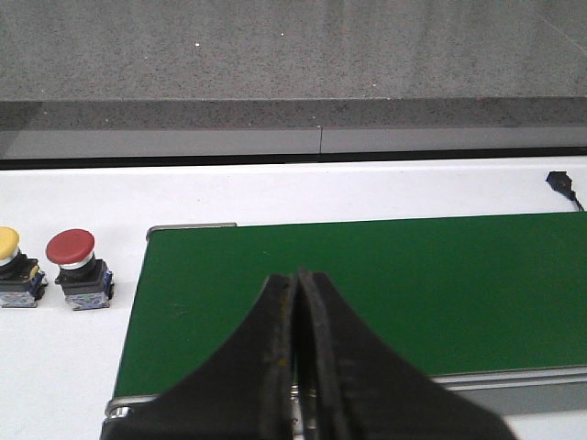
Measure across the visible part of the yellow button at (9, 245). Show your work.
Physical size ≈ 2.6 cm
Edges: (9, 227), (9, 256)
Size in the image = 256 − 227 = 29 px
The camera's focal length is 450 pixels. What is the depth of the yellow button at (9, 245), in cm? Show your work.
Distance from the camera = focal length × physical size ÷ size in the image = 450 × 2.6 ÷ 29 = 40.3 cm
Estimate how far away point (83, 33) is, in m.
0.658
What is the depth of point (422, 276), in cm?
36.8
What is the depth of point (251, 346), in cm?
7.9
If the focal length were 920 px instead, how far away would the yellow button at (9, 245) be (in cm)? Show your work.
Distance from the camera = focal length × physical size ÷ size in the image = 920 × 2.6 ÷ 29 = 82.5 cm
